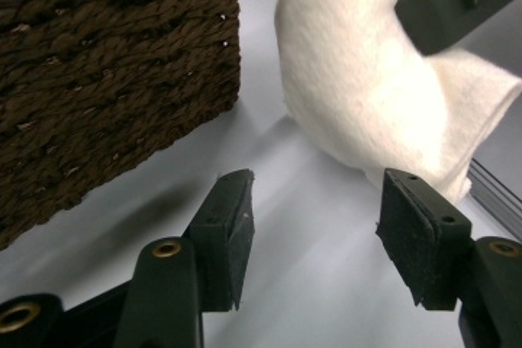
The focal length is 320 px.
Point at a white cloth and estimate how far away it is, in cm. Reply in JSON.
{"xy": [399, 110], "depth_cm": 10.4}
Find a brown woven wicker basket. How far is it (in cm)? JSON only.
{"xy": [109, 73], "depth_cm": 9.5}
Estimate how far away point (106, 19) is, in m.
0.080
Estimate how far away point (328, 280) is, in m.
0.127
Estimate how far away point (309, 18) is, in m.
0.098
